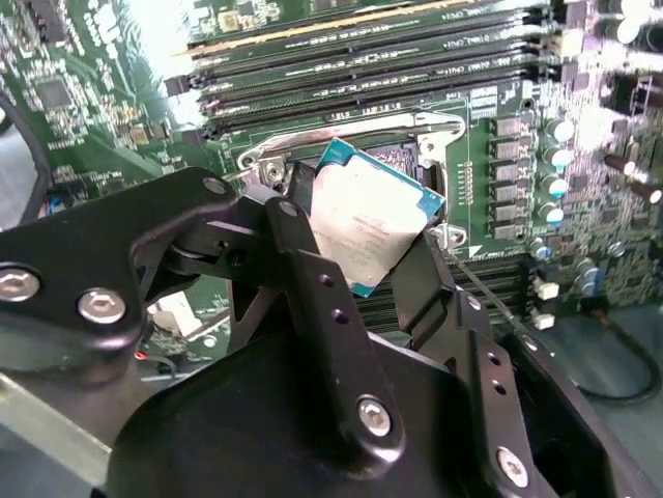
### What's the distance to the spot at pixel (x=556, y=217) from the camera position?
0.195 metres.

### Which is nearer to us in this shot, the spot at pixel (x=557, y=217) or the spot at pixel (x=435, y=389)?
The spot at pixel (x=435, y=389).

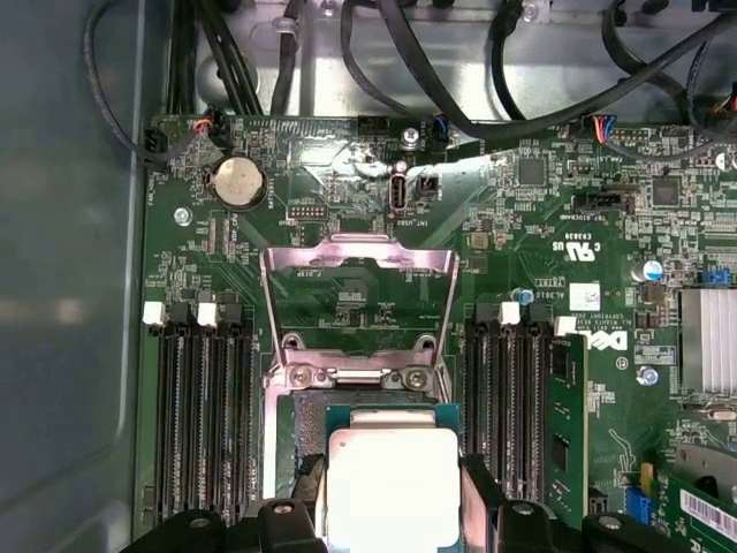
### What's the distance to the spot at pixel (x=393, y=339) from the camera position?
0.190 metres.

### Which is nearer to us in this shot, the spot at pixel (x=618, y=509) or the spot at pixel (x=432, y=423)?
The spot at pixel (x=432, y=423).

